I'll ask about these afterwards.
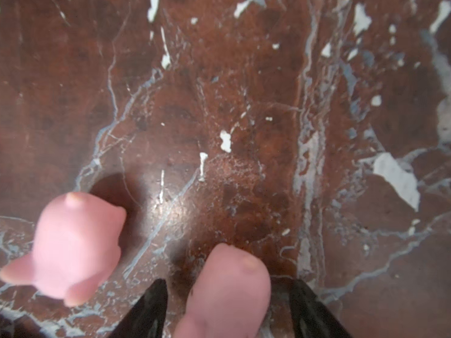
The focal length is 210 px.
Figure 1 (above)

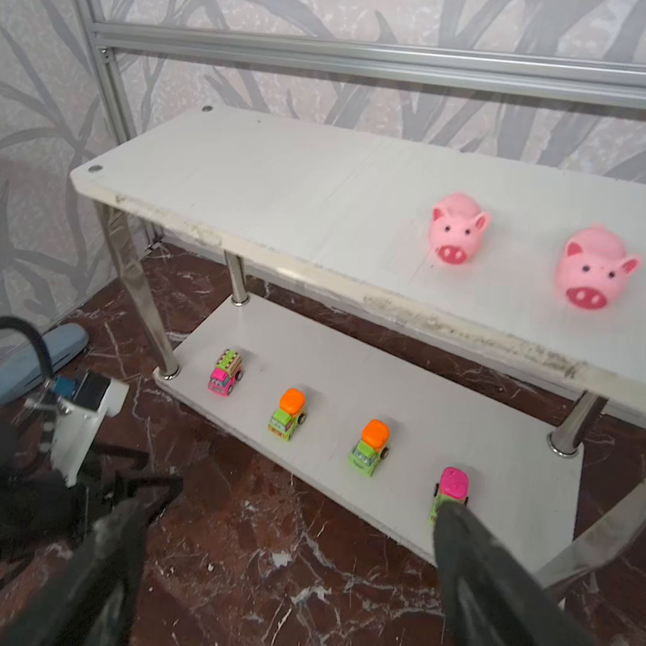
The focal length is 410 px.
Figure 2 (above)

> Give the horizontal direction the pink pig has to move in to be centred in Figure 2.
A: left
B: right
A
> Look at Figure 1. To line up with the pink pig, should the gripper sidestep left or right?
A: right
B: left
B
